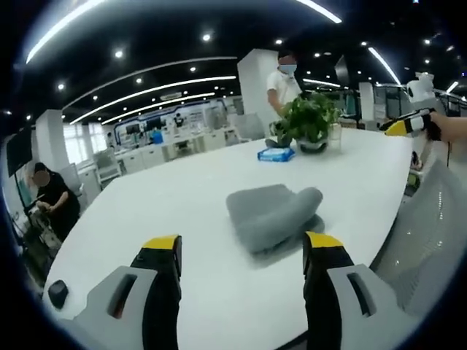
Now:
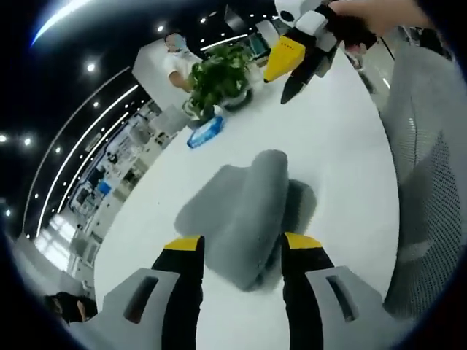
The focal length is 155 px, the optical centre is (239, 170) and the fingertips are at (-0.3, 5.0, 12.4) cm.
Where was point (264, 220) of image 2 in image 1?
[289, 222]
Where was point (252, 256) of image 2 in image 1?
[270, 237]
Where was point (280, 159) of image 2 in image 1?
[317, 197]
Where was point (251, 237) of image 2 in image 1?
[274, 228]
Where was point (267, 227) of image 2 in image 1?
[288, 227]
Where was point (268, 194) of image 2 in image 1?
[298, 213]
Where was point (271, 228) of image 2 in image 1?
[290, 228]
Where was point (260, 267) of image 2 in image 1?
[270, 245]
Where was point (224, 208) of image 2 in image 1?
[267, 207]
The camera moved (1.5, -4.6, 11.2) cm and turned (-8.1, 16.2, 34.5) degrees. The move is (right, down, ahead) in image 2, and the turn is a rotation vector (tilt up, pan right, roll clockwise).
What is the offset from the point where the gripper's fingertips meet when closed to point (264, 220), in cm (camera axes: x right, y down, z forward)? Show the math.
Match in image 1: (289, 222)
Lens distortion: small
Without the rotation = (289, 222) rotated by (8.1, -16.2, -34.5) degrees = (258, 176)
Parallax in y = 176 - 220 = -44 px
Pixels from centre = 176 - 170 = 6 px
Depth = (focal length * move down - pixels from centre * move ahead) / parallax = (155 * (-4.6) - 6 * 11.2) / (-44) = (-713 - 67.2) / (-44) = -780.2 / (-44) = 17.7 cm
Right of the camera ≈ 2.9 cm
Down from the camera ≈ 5.9 cm
Offset = (right, down, depth) - fingertips = (2.9, 5.9, 17.7) - (-0.3, 5.0, 12.4) = (3.2, 0.9, 5.3) cm
Between the fingers? no
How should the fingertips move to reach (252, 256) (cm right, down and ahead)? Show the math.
Match in image 1: (270, 237)
Lens distortion: too large to triangulate
Estimated depth ≈ 15.0 cm
Right of the camera ≈ 1.5 cm
Down from the camera ≈ 9.3 cm
Offset = (right, down, depth) - fingertips = (1.5, 9.3, 15.0) - (-0.3, 5.0, 12.4) = (1.8, 4.3, 2.6) cm
Between the fingers? no
